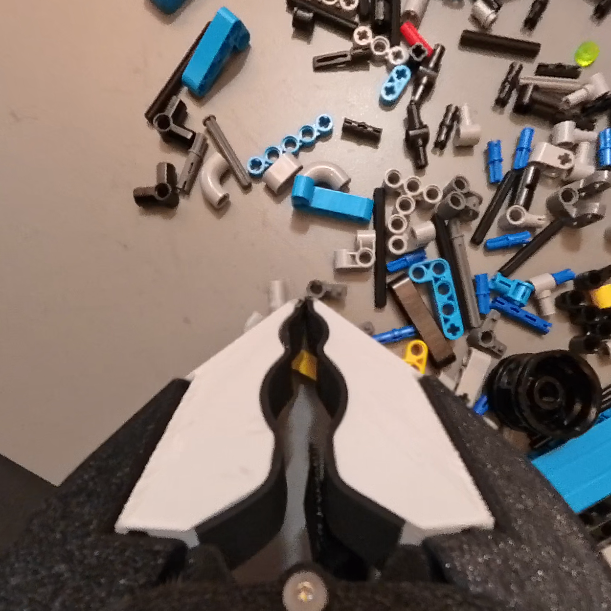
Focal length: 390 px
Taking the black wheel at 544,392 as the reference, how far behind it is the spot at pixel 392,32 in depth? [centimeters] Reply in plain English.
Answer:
Relative to the black wheel at 544,392, the spot at pixel 392,32 is further back by 2.8 centimeters.
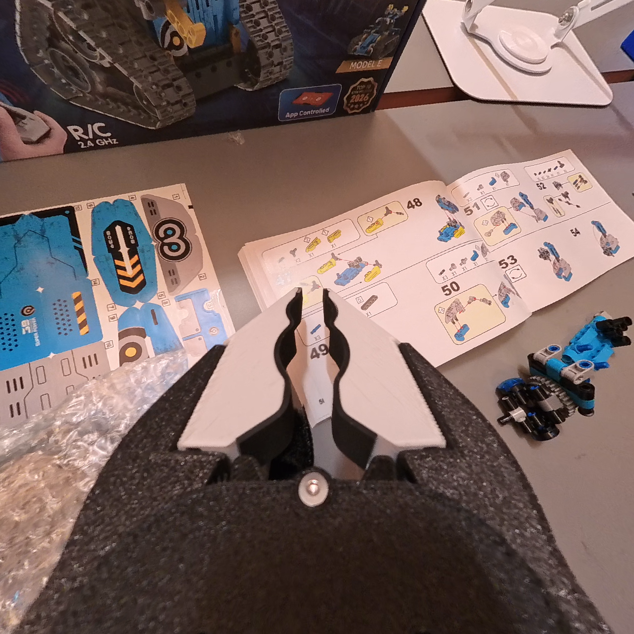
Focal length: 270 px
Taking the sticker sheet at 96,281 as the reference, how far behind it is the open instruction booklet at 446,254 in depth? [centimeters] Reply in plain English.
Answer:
Relative to the sticker sheet at 96,281, the open instruction booklet at 446,254 is further back by 2.7 centimeters.
